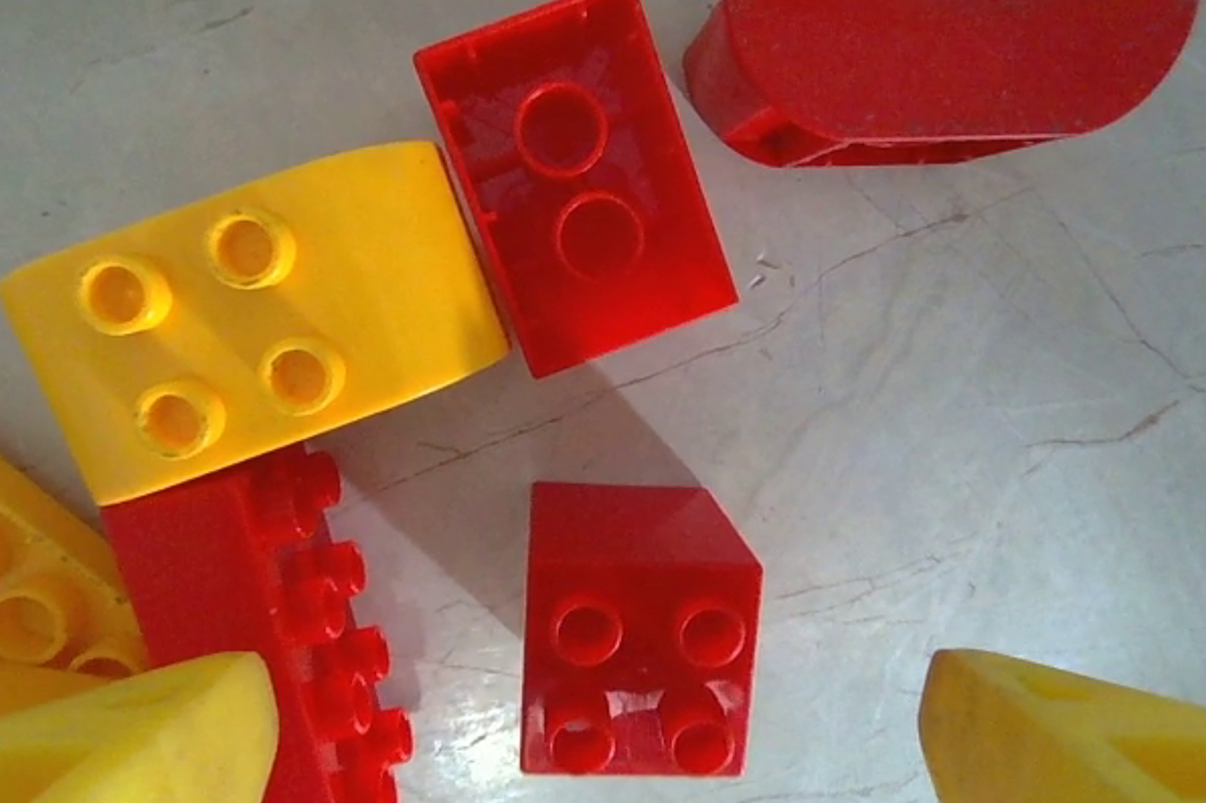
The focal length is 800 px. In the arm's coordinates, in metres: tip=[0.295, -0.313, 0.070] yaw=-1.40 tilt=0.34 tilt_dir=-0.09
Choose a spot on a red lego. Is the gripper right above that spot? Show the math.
Red lego: pixel (636, 628)
Where the gripper would land: (588, 657)
Offset right in the image: about 0.007 m
Offset up in the image: about 0.004 m
Image right, in the arm's axes = (cos(yaw), sin(yaw)) = (cos(-1.40), sin(-1.40)) = (0.170, -0.985)
Image up, in the arm's axes = (-sin(yaw), cos(yaw)) = (0.985, 0.170)
Move = offset right * image right + offset up * image up = 0.007 * (0.170, -0.985) + 0.004 * (0.985, 0.170) = (0.005, -0.006) m
Target = tip + move = (0.295, -0.313) + (0.005, -0.006) = (0.300, -0.319) m
Distance to move = sqrt(0.005^2 + (-0.006)^2) = 0.008 m
Lined up (within 0.02 m)? 0.008 < 0.02, so yes
